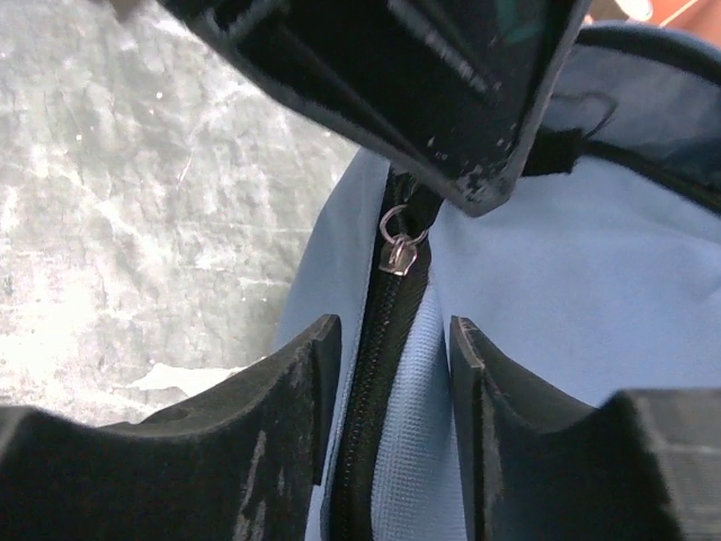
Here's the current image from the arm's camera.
Query: Pixel column 18, row 296 — depth in cm? Round it. Reply in plain English.
Result: That's 23 cm.
Query: What's the camera depth reading for pixel column 28, row 116 in cm? Round it. Reply in plain English.
Result: Approximately 25 cm.
Query: Point to the metal zipper slider, then give the depth in cm. If it isn't there, say "not visible".
Result: column 398, row 253, 13 cm
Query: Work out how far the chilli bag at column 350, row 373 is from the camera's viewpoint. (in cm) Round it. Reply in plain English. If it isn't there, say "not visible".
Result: not visible
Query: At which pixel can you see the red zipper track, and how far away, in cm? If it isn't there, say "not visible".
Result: not visible
